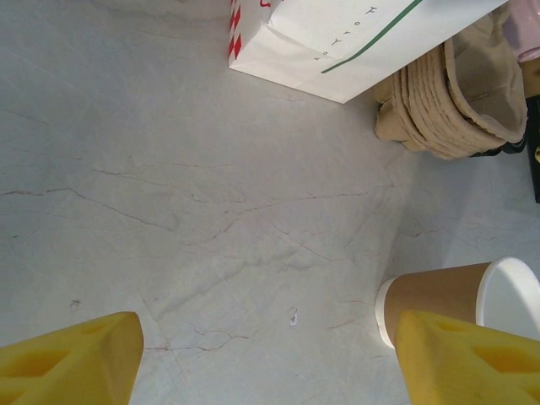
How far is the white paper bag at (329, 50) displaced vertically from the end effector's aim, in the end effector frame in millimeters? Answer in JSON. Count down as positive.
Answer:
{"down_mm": -68}
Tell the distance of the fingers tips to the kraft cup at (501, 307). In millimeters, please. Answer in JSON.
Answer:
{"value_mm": 242}
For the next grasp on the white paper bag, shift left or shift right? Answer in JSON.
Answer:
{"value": "right"}
